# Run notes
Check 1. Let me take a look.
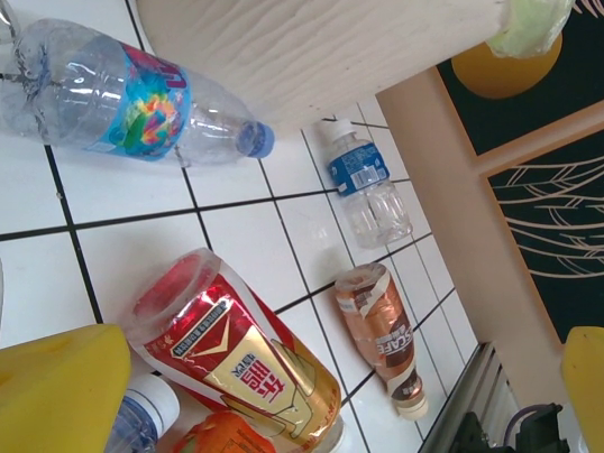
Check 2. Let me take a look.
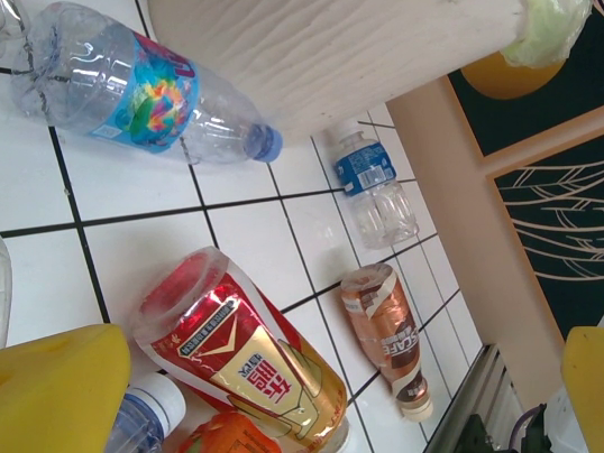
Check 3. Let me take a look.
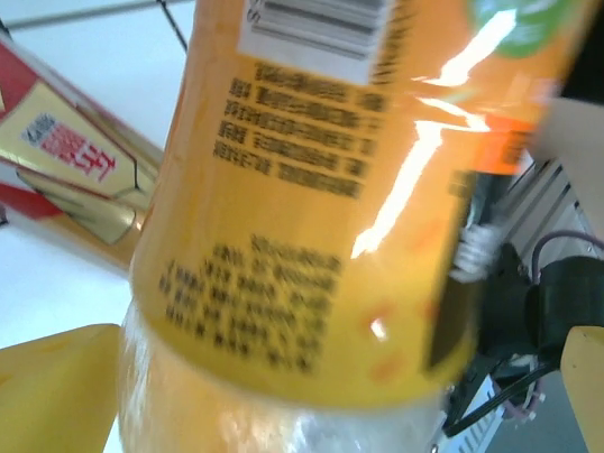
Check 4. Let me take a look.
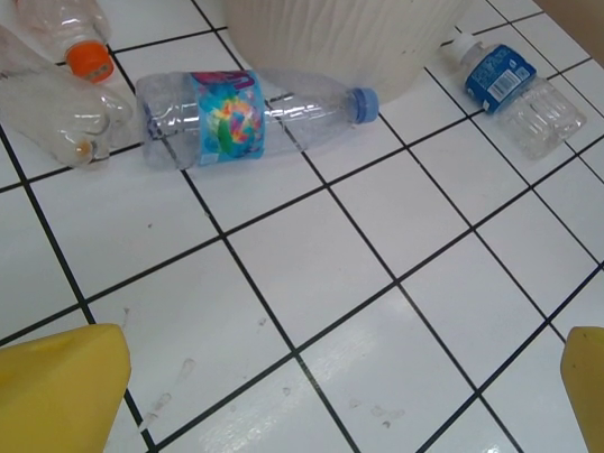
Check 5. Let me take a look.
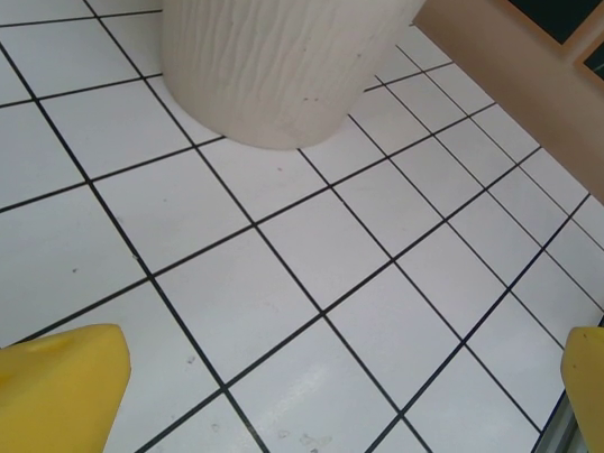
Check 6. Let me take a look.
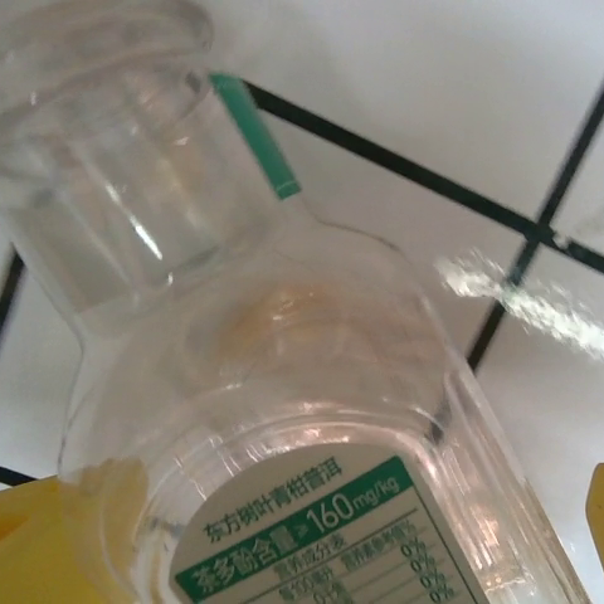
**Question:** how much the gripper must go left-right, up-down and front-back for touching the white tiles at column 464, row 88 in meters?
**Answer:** Getting the fingertips onto the white tiles at column 464, row 88 requires moving 0.020 m to the right, 0.067 m up and 0.044 m forward.

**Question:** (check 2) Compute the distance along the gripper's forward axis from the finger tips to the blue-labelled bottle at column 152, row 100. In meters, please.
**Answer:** Only counting the approach direction, the blue-labelled bottle at column 152, row 100 is forward of the fingertip plane by 0.188 m.

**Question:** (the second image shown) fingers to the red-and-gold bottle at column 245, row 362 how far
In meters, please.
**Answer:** Distance from the fingertips to the red-and-gold bottle at column 245, row 362: 0.172 m.

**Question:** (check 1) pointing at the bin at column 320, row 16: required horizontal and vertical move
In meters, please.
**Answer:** To point right at the bin at column 320, row 16, I need to shift 0.016 m to the left and 0.041 m up.

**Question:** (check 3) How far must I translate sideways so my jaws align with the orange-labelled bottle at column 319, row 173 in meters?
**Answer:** The left-right offset of the orange-labelled bottle at column 319, row 173 with respect to the end effector is 0.004 m to the left.

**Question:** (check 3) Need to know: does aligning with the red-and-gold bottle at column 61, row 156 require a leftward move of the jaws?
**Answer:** yes

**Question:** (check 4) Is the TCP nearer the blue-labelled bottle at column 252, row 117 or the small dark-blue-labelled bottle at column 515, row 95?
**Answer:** Out of the blue-labelled bottle at column 252, row 117 and the small dark-blue-labelled bottle at column 515, row 95, the TCP is closer to the blue-labelled bottle.

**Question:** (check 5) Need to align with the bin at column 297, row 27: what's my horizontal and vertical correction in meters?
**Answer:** To point right at the bin at column 297, row 27, I need to shift 0.035 m to the left and 0.031 m up.

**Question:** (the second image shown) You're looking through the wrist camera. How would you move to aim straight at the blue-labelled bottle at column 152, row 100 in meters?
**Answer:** Lining the jaws up with the blue-labelled bottle at column 152, row 100 requires a translation of 0.113 m to the left and 0.001 m up.

